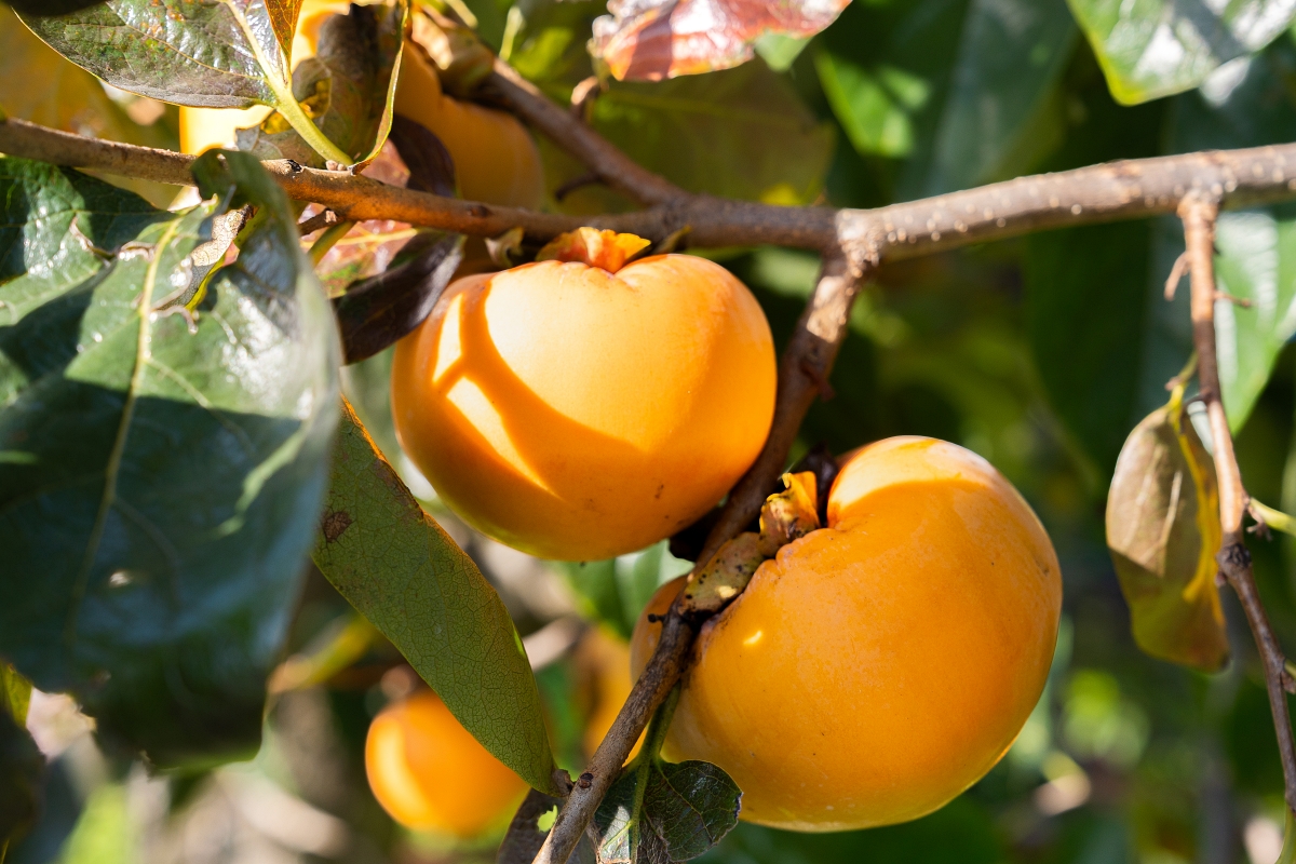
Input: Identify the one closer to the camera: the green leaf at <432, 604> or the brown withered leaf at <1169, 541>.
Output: the green leaf
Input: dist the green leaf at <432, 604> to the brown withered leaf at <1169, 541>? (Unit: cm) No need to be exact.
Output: approximately 15cm
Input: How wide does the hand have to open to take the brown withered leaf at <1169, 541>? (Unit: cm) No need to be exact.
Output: approximately 2cm
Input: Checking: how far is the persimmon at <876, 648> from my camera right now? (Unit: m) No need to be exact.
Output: approximately 0.21m
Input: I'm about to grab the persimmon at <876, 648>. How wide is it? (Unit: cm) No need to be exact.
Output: approximately 7cm
